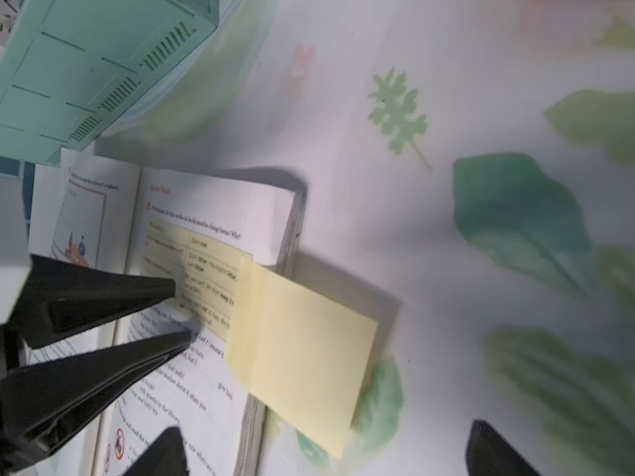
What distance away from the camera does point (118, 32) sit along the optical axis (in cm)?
23.7

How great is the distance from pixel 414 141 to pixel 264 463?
152 millimetres

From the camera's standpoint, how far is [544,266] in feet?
0.37

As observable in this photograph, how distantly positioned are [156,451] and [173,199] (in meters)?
0.18

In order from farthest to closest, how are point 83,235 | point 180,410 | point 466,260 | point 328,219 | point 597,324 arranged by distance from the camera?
point 83,235, point 180,410, point 328,219, point 466,260, point 597,324

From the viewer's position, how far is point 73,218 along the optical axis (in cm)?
33.0

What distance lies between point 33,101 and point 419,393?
358mm

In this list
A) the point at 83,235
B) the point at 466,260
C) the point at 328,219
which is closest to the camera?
the point at 466,260

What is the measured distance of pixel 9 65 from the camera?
25.8 centimetres

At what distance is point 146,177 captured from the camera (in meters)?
0.27

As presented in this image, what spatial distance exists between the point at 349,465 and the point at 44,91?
0.33m

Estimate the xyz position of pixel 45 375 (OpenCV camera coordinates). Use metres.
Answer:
(-0.112, 0.053, 0.151)

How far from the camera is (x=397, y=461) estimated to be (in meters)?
0.14

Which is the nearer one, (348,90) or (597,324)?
(597,324)

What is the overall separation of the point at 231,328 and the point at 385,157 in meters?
0.11

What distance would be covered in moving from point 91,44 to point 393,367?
271 mm

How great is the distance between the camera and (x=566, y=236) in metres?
0.11

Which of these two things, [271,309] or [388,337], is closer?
[388,337]

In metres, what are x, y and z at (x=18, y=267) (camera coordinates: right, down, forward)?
(-0.081, 0.007, 0.098)

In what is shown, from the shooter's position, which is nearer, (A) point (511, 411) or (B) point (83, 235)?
(A) point (511, 411)

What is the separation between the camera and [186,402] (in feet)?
0.68

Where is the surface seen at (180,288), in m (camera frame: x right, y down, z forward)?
(-0.082, 0.028, 0.221)

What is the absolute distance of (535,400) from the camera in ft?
0.37
